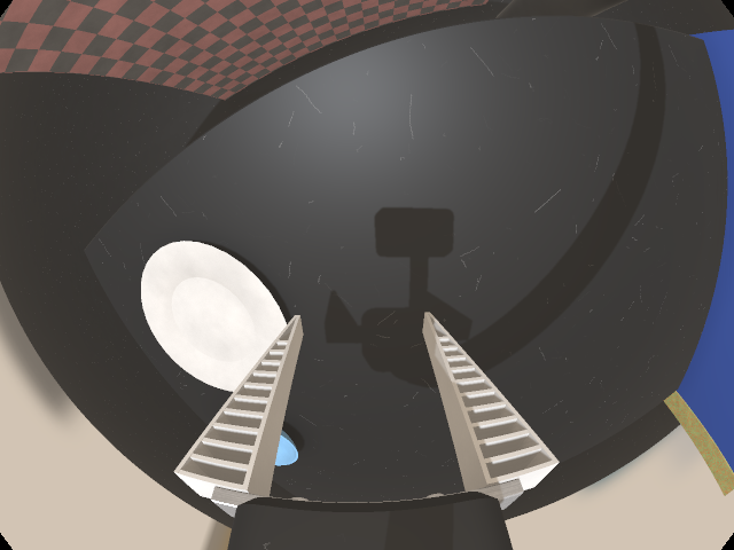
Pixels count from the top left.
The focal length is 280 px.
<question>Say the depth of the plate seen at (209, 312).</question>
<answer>about 25.8 centimeters</answer>
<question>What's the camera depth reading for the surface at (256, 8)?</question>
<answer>about 36.1 centimeters</answer>
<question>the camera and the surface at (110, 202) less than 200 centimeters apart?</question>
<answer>yes</answer>
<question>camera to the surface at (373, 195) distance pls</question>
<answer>about 20.9 centimeters</answer>
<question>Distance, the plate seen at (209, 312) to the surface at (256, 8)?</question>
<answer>about 61.3 centimeters</answer>
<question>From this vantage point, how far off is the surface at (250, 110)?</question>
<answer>about 18.2 centimeters</answer>
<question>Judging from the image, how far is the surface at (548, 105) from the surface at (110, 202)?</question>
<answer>about 159.2 centimeters</answer>
